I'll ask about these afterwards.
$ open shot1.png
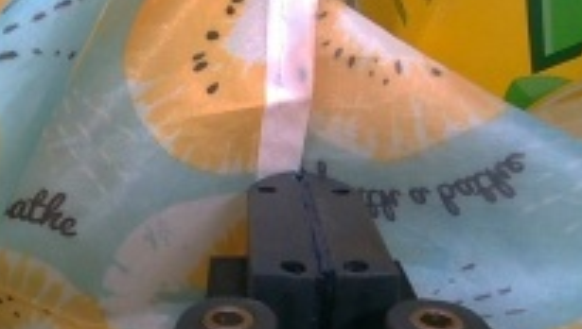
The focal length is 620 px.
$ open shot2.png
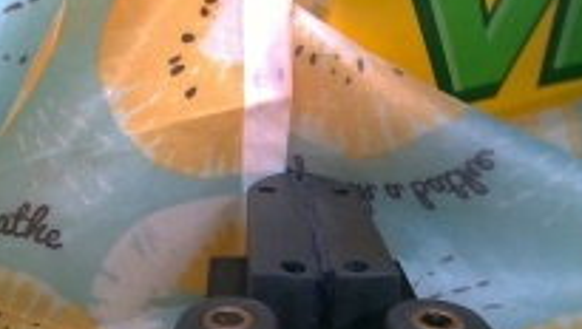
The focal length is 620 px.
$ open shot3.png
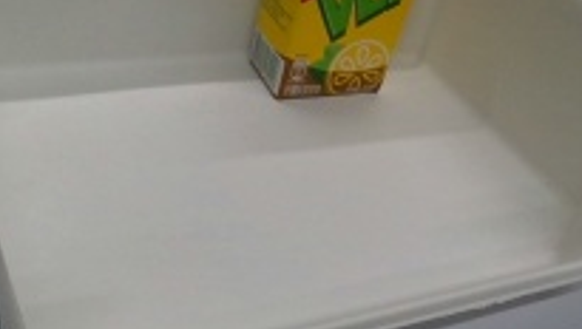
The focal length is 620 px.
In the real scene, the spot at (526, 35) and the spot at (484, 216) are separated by 9.8 cm, point to point.
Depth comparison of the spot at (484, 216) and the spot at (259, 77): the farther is the spot at (259, 77).
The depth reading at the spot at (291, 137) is 30.5 cm.
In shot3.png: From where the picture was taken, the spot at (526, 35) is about 31.9 cm away.
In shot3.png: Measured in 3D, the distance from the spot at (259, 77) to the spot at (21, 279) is 17.7 cm.
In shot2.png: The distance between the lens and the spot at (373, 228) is 8.5 cm.
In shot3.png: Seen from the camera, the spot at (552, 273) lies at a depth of 22.6 cm.
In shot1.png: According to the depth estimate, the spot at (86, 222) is 8.9 cm from the camera.
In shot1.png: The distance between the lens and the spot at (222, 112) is 9.1 cm.
